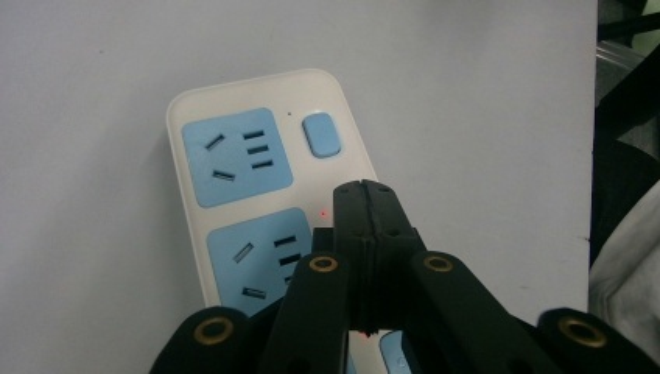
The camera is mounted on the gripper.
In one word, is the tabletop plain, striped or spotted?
Plain
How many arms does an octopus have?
An octopus has eight arms.
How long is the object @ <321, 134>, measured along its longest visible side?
The real-world length of the object @ <321, 134> comes to approximately 0.7 inches.
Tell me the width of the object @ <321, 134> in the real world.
The real-world width of the object @ <321, 134> is close to 0.5 inches.
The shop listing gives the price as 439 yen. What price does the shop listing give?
The listing gives a price of 439 yen.
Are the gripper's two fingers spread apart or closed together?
The gripper's fingers are closed together.
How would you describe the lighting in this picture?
Dim and fairly even
